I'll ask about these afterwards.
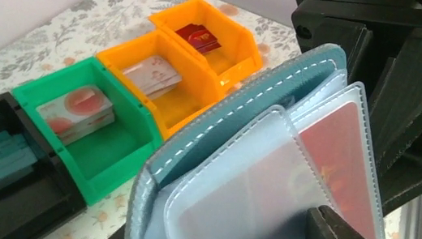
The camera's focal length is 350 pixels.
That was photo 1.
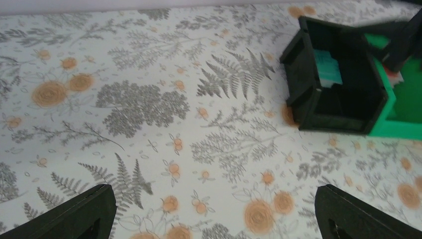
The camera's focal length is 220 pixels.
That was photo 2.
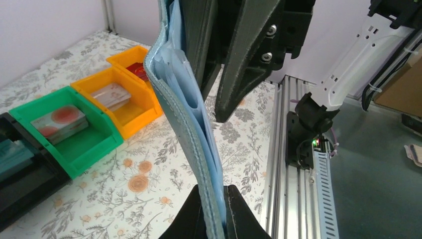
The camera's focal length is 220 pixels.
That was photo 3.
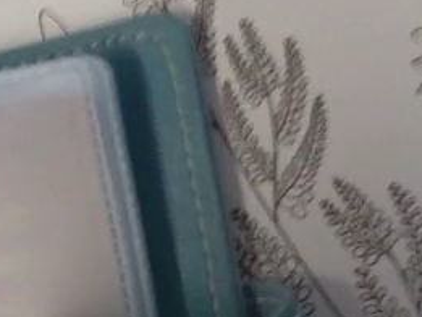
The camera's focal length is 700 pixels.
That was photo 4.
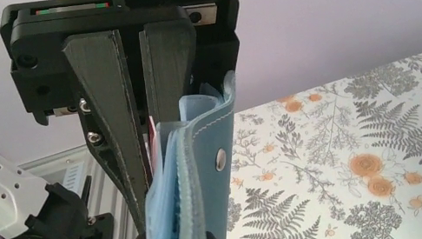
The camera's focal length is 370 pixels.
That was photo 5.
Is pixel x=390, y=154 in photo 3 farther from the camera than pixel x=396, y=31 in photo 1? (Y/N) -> Y.
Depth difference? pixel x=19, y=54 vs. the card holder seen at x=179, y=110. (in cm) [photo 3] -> 49.4
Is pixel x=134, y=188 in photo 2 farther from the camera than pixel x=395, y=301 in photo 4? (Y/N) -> Y.
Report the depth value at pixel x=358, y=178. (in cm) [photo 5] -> 50.9
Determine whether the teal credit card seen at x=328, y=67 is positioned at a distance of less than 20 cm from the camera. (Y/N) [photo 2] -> N.
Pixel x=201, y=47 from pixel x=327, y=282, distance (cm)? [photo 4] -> 3.9
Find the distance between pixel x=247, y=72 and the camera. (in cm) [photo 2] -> 37.8
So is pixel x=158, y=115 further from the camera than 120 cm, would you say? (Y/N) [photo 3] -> N.
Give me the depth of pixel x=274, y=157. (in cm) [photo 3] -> 55.7
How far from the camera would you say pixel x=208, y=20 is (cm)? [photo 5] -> 16.8
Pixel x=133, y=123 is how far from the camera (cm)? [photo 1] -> 50.8
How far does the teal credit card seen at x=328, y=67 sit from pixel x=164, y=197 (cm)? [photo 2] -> 35.4
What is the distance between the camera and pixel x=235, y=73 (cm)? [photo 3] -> 11.3
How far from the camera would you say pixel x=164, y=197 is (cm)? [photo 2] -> 26.7
